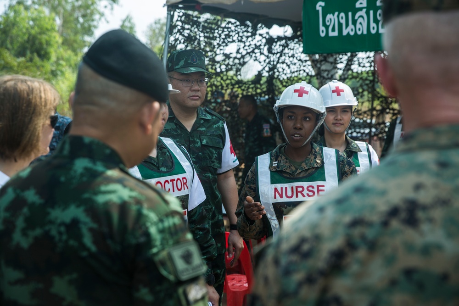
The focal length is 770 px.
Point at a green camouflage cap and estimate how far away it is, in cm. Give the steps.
Pixel: (187, 61)
Endpoints: (167, 61), (205, 62)
Apparent span = sqrt((205 - 167)^2 + (62 - 61)^2) = 38 px
Physical span: about 17.9 cm
Distance = focal length * physical span / apparent span = 770 * 17.9 / 38 = 362.7 cm
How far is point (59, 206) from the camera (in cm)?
201.4
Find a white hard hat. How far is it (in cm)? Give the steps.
Pixel: (301, 97)
Endpoints: (280, 96), (322, 99)
Apparent span = sqrt((322 - 280)^2 + (99 - 96)^2) = 42 px
Physical span: about 18.6 cm
Distance = focal length * physical span / apparent span = 770 * 18.6 / 42 = 341.0 cm
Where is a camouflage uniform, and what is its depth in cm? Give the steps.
Pixel: (206, 171)
Endpoints: (198, 108), (220, 299)
Apparent span = sqrt((220 - 198)^2 + (299 - 108)^2) = 192 px
Physical span: about 90.5 cm
Distance = focal length * physical span / apparent span = 770 * 90.5 / 192 = 362.9 cm
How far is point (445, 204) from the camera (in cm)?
178.1
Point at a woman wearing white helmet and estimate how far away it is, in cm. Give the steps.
Pixel: (289, 167)
Endpoints: (256, 238), (321, 97)
Apparent span = sqrt((321 - 256)^2 + (238 - 97)^2) = 155 px
Physical span: about 65.7 cm
Distance = focal length * physical span / apparent span = 770 * 65.7 / 155 = 326.4 cm
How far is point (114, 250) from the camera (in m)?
1.986
